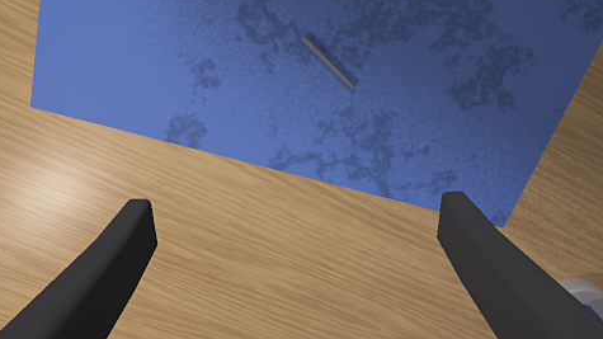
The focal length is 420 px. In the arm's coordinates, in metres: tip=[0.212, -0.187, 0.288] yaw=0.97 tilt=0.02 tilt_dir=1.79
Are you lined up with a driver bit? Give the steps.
Driver bit: pixel (328, 61)
Going straight down, the gripper lands at: (289, 70)
Error right in the image ≈ 0.038 m
Error up in the image ≈ 0.009 m
Image right, in the arm's axes = (cos(yaw), sin(yaw)) = (cos(0.97), sin(0.97)) = (0.565, 0.825)
Image up, in the arm's axes = (-sin(yaw), cos(yaw)) = (-0.825, 0.565)
Move = error right × image right + error up × image up = 0.038 × (0.565, 0.825) + 0.009 × (-0.825, 0.565) = (0.014, 0.036) m
Goal = tip + move = (0.212, -0.187) + (0.014, 0.036) = (0.226, -0.151) m
Distance to move = √(0.014² + 0.036²) = 0.039 m
Lined up (within 0.02 m)? 0.039 ≥ 0.02, so no
